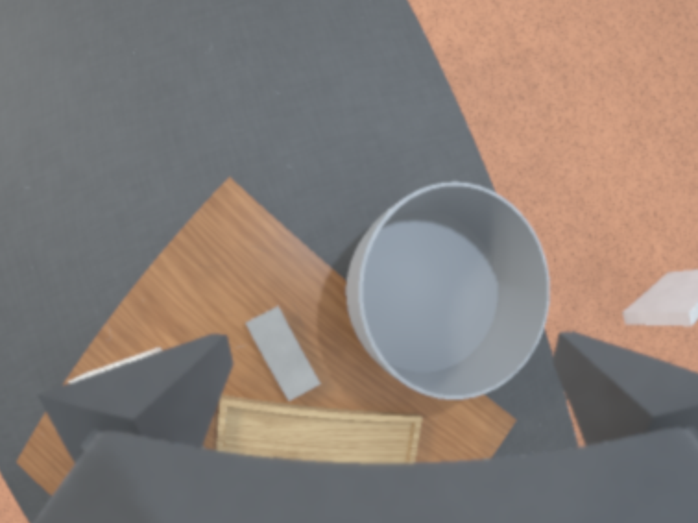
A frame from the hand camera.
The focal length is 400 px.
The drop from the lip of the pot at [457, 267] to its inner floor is 5.8 centimetres.
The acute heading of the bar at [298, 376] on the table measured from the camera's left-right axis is 63 deg.
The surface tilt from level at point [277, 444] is 0 deg.
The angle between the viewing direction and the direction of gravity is 14 deg.
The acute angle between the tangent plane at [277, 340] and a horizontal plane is 0 deg.
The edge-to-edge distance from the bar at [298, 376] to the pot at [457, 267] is 3.9 centimetres.
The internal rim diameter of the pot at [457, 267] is 13.8 centimetres.
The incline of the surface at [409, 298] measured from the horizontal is 0 deg.
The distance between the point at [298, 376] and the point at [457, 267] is 14.9 centimetres.
